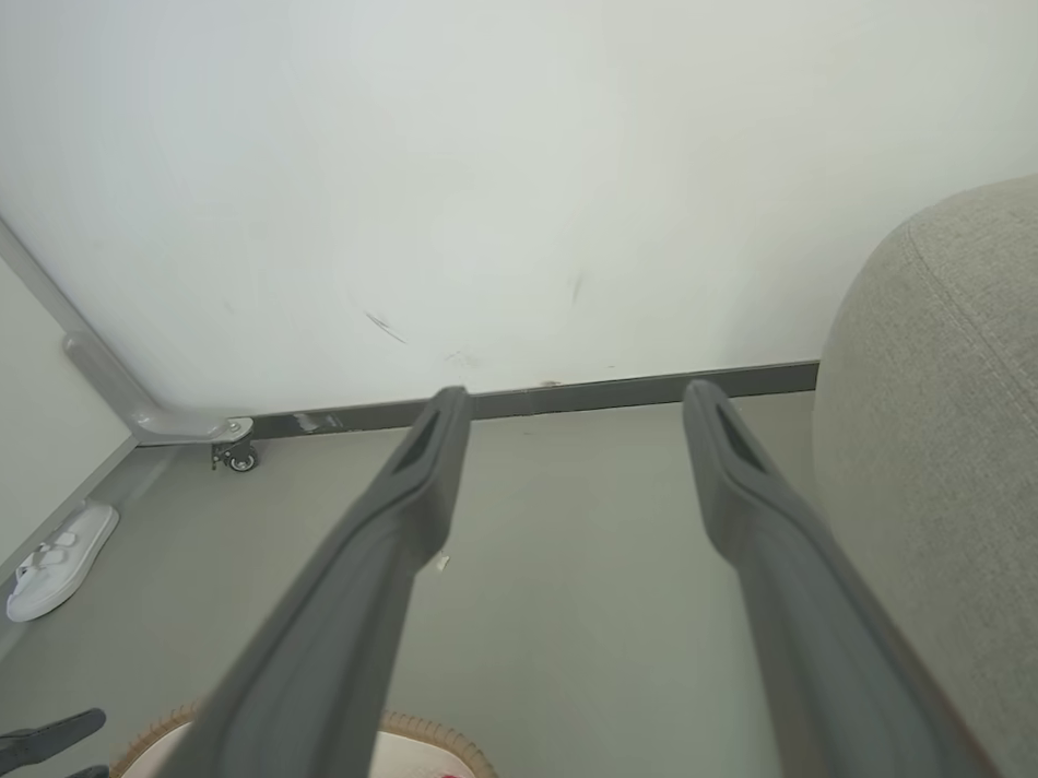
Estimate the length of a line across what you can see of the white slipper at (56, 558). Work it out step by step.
Real size ~ 6.9 cm
Edge pixels: (42, 544), (80, 582)
Size in the image = sqrt((80 - 42)**2 + (582 - 544)**2) = 54 px
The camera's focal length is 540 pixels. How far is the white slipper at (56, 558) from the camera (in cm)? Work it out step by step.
Distance = focal length * real size / size in the image = 540 * 6.9 / 54 = 69.0 cm
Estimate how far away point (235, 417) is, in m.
0.835
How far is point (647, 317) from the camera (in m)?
0.623
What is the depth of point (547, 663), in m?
0.485
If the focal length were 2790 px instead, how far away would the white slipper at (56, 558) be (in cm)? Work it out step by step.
Distance = focal length * real size / size in the image = 2790 * 6.9 / 54 = 356.5 cm
